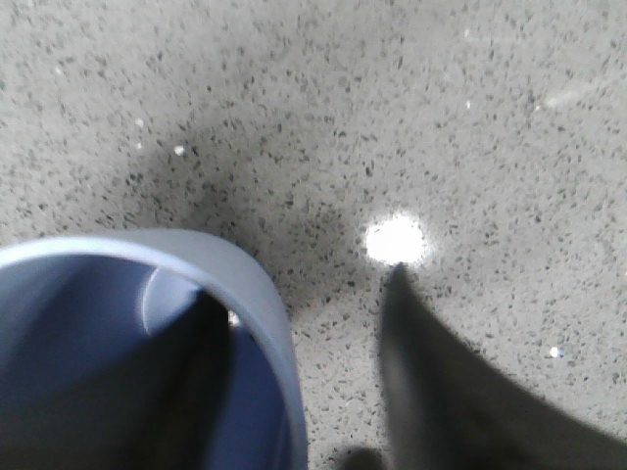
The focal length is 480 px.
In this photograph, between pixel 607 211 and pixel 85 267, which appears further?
pixel 607 211

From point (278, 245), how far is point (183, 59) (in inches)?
3.14

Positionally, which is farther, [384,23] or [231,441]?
[384,23]

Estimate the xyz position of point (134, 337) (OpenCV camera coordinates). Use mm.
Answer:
(-64, 45, 173)

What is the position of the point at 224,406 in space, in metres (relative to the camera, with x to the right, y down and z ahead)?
(-0.021, 0.046, 0.115)

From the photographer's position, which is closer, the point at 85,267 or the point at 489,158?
the point at 85,267

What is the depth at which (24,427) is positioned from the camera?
0.203ft

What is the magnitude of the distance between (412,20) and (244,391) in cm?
14.6

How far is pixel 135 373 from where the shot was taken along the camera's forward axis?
0.252 ft

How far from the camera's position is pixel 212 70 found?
0.604 feet

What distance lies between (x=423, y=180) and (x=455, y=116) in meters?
0.03

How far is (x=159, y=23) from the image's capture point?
0.600ft

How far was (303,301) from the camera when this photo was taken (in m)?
0.19

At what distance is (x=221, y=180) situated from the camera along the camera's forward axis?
0.19 metres

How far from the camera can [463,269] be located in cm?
19.0

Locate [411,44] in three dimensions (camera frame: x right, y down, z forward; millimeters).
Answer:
(37, -65, 185)

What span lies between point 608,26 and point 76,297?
0.21 metres

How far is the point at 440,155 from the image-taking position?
0.19 metres

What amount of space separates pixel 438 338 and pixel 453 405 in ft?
0.07

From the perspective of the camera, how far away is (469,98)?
18.6 cm

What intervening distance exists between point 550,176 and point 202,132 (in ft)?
0.45
